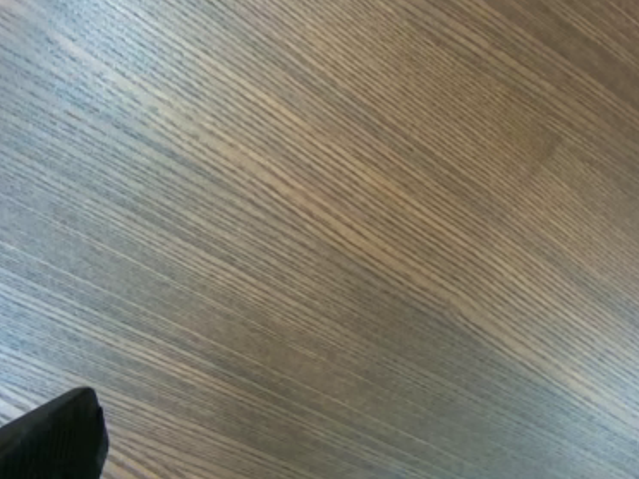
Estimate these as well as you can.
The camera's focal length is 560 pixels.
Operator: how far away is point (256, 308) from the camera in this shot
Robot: Looks like 24.6 cm.
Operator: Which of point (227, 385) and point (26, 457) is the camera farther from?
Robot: Probably point (227, 385).
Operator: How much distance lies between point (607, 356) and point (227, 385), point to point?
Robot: Around 18.6 cm, point to point.
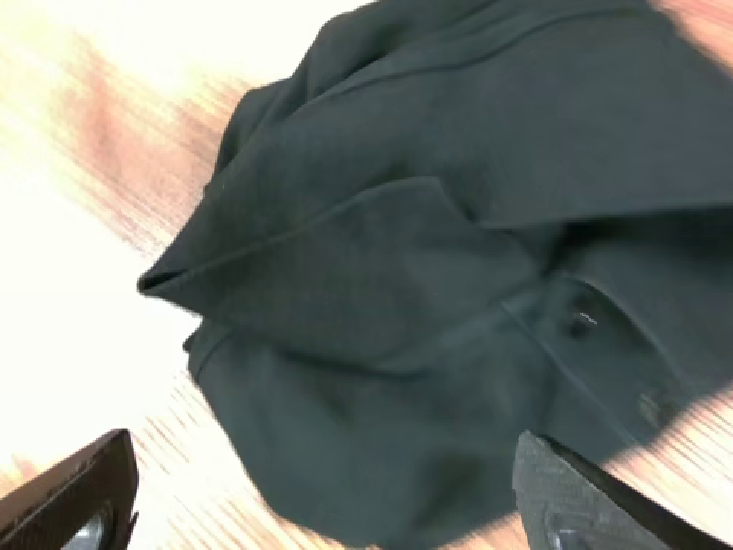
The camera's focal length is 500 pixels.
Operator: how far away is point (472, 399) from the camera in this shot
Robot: Looks like 21.4 cm.
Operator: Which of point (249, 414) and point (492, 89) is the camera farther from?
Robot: Probably point (249, 414).
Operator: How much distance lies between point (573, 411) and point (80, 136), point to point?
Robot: Around 30.2 cm, point to point.
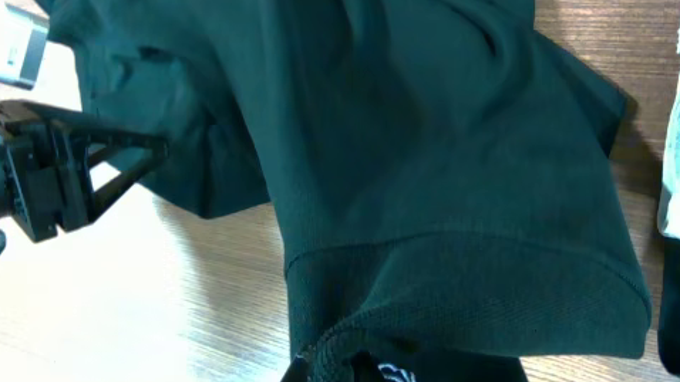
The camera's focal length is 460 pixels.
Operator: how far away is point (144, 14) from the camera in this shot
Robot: Looks like 38.1 cm.
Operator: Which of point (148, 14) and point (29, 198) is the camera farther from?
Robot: Probably point (148, 14).
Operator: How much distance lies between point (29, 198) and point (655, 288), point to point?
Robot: Around 34.2 cm, point to point.
